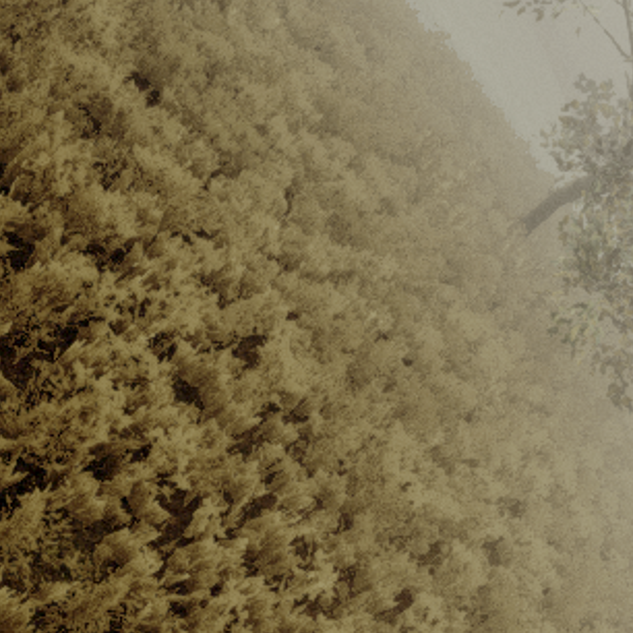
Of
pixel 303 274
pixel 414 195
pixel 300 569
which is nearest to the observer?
pixel 300 569

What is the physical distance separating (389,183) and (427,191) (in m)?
1.41

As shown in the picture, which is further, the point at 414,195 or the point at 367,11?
the point at 367,11

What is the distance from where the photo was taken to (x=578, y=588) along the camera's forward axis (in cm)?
751

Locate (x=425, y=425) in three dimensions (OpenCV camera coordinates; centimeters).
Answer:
(122, 122, 721)

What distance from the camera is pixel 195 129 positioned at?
8161mm

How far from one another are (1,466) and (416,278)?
6.48 m

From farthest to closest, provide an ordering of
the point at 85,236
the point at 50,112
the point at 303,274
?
the point at 303,274 > the point at 50,112 > the point at 85,236

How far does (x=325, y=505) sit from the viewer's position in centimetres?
613

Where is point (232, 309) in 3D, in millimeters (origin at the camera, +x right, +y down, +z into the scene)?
(-683, -20, 6168)

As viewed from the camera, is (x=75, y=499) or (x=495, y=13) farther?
(x=495, y=13)

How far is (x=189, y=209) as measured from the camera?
256 inches

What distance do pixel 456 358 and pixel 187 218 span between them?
4142mm

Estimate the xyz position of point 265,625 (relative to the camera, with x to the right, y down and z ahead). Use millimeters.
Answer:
(-360, 2212, 4590)

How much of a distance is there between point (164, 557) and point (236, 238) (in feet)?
10.8

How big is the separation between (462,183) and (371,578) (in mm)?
9853

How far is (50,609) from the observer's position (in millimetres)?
3938

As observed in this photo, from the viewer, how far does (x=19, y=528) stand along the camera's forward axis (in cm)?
406

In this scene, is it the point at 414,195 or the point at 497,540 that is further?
the point at 414,195

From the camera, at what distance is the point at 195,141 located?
7.80 metres

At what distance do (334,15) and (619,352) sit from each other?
7634mm

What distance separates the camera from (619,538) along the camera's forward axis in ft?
33.2

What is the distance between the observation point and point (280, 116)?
885 centimetres
